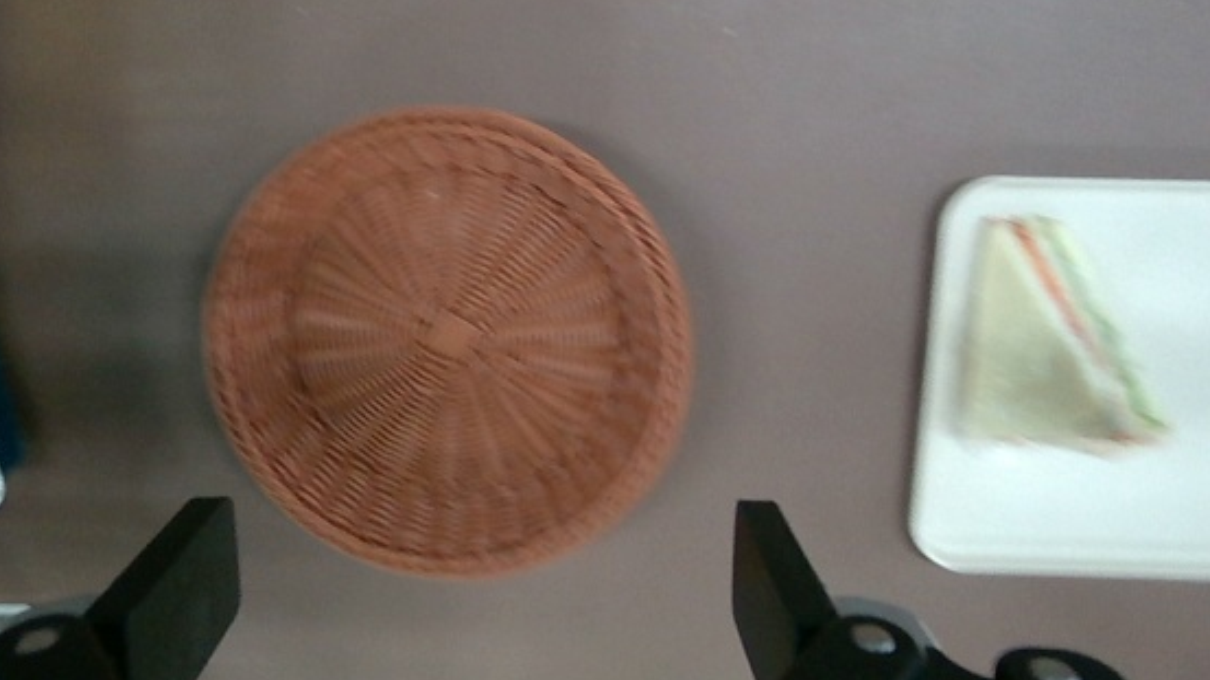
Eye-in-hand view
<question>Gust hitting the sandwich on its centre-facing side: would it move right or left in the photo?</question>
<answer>Right.</answer>
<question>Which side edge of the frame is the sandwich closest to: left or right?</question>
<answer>Right.</answer>
